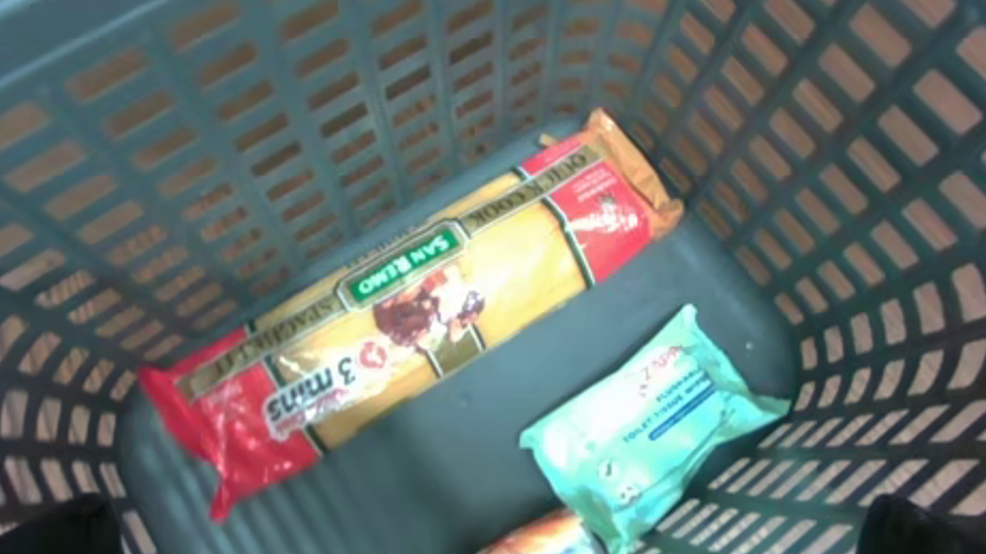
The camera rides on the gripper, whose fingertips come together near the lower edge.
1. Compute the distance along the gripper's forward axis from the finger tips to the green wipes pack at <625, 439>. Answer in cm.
23.1 cm
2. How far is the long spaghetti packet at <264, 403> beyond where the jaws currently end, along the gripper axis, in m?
0.233 m
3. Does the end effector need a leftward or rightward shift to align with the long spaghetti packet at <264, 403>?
left
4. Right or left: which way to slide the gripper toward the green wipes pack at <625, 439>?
right
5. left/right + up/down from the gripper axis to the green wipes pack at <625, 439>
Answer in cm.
8.1 cm right; 16.7 cm down
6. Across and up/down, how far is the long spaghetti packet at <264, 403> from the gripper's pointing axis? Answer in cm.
11.3 cm left; 14.5 cm down
